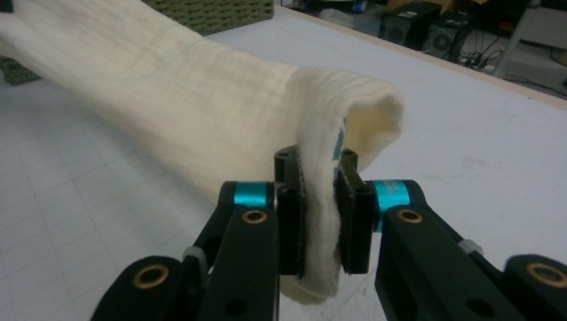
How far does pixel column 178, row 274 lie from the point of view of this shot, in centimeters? 5.2
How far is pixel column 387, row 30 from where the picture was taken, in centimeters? 153.1
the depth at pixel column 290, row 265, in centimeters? 7.8
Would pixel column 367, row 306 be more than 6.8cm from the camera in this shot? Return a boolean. true
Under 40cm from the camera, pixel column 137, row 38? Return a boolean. true
